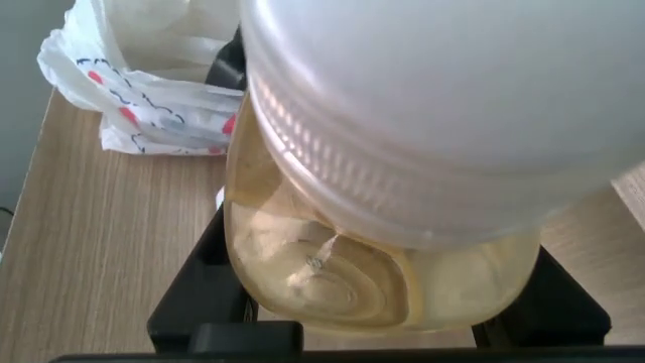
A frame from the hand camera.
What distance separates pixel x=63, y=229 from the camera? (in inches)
Approximately 9.4 in.

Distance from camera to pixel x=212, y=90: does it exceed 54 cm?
Nope

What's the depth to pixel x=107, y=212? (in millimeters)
Approximately 260 mm.

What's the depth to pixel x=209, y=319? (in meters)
Close to 0.068 m.

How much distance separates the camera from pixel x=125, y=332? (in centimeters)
22.7 cm.

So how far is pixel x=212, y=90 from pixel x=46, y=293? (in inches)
About 7.3 in, straight-line.

